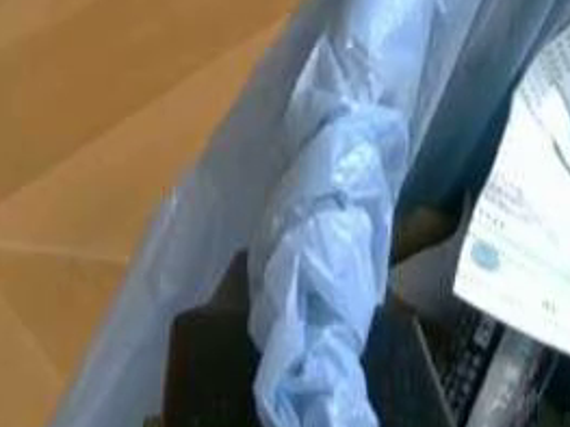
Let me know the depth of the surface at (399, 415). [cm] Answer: 10.2 centimeters
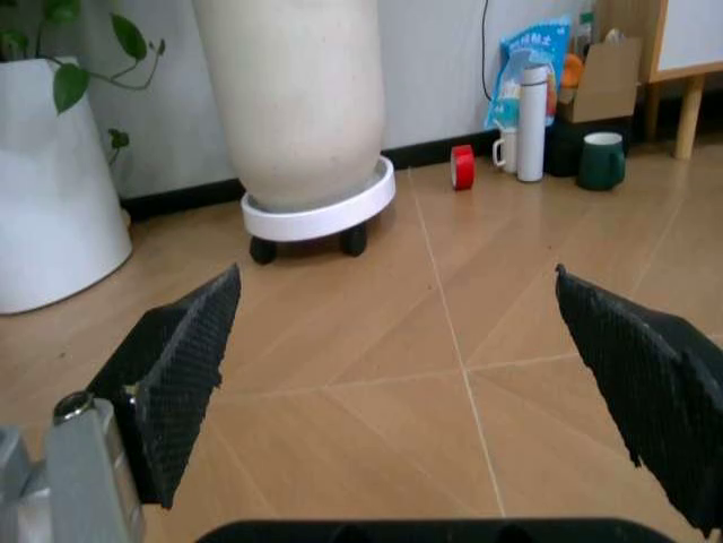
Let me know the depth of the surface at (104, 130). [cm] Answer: 126.5 centimeters
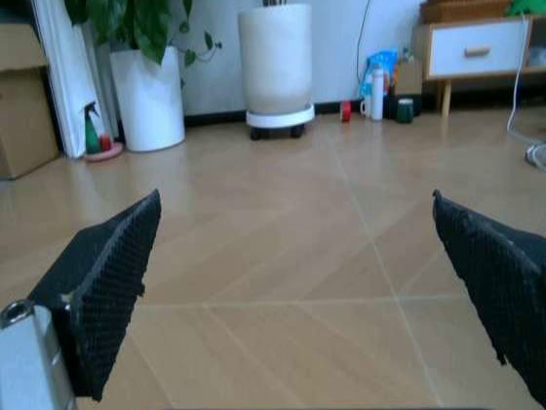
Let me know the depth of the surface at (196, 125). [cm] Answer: 222.9 centimeters
